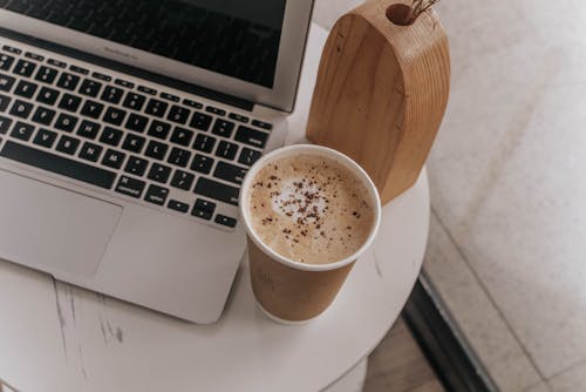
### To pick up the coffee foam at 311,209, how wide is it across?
83 millimeters

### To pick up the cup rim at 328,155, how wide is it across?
96 millimeters

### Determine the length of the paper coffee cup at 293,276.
116 millimeters

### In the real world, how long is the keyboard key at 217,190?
32 millimeters

